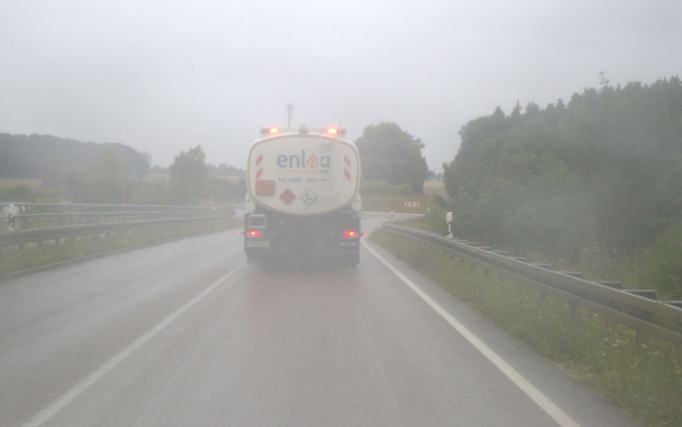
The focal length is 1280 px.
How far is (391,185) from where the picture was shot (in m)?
26.4

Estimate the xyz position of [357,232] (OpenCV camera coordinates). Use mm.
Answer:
(337, 384, 26245)

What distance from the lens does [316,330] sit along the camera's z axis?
86.0ft

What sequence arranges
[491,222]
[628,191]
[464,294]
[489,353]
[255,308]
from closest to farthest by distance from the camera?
[489,353] < [464,294] < [255,308] < [628,191] < [491,222]

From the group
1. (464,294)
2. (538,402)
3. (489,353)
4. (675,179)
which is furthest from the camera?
(675,179)

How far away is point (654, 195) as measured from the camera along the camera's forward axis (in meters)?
32.5

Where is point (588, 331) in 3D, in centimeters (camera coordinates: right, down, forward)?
(250, 119, 1293)

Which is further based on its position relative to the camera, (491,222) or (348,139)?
(491,222)

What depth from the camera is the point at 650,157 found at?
32561 millimetres

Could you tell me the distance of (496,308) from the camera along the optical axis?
646 inches

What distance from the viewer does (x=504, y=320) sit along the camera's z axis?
16.1m

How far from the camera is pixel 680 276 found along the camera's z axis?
847 inches

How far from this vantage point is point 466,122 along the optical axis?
85.8 ft

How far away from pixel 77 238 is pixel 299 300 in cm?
1052

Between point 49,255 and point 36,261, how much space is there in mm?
945

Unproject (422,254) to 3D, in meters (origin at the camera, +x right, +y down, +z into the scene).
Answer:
(1.94, 0.96, 30.51)

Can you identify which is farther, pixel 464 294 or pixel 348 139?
pixel 348 139

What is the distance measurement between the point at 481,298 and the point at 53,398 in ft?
36.1

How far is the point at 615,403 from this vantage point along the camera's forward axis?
9646 millimetres

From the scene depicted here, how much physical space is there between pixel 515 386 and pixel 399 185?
15.8 m

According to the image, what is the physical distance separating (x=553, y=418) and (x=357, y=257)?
1739 centimetres

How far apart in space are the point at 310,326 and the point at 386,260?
2064mm

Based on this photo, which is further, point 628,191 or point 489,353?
point 628,191
